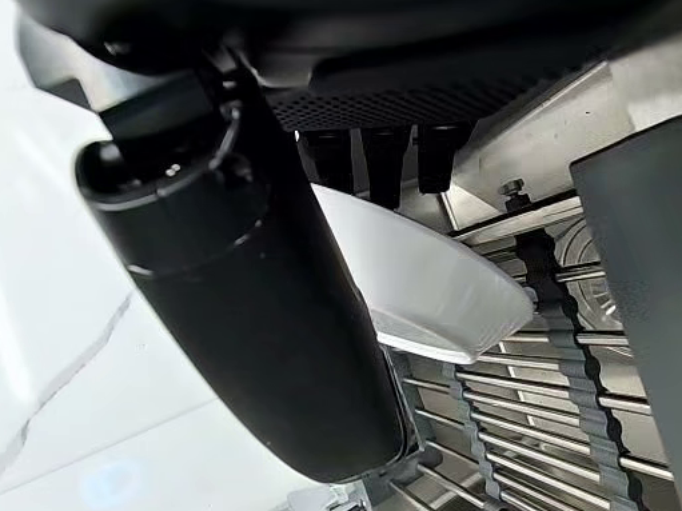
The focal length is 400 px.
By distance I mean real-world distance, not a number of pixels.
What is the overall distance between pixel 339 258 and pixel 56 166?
0.530 meters

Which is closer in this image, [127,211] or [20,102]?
[127,211]

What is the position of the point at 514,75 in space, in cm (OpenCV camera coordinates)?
(2.6, -2.7, 6.1)

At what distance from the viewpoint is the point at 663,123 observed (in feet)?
0.225

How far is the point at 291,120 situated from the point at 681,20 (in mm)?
69

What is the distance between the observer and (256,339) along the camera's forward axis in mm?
64

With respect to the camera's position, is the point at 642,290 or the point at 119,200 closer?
the point at 119,200

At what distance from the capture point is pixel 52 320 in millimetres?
446

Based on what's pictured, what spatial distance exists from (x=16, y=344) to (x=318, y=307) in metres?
0.510

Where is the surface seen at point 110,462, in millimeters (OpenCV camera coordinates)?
(-252, 226, 436)

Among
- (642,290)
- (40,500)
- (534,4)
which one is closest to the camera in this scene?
(534,4)

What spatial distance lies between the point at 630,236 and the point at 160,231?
8.2 cm

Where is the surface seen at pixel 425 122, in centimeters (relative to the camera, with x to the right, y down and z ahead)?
(1.7, -2.7, 8.3)

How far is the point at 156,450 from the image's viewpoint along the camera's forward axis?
1.473 feet

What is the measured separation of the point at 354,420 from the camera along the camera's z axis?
7.9 cm

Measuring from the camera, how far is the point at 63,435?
43.0cm

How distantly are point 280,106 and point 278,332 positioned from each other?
0.042 m

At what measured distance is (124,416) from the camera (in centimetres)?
44.7

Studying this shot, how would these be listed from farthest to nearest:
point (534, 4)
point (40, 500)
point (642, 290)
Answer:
1. point (40, 500)
2. point (642, 290)
3. point (534, 4)

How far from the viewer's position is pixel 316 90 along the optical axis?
0.063 m

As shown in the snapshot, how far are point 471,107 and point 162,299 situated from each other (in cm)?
6.2

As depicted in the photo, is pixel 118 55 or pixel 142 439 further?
pixel 142 439

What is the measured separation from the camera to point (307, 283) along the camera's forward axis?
6.4 cm
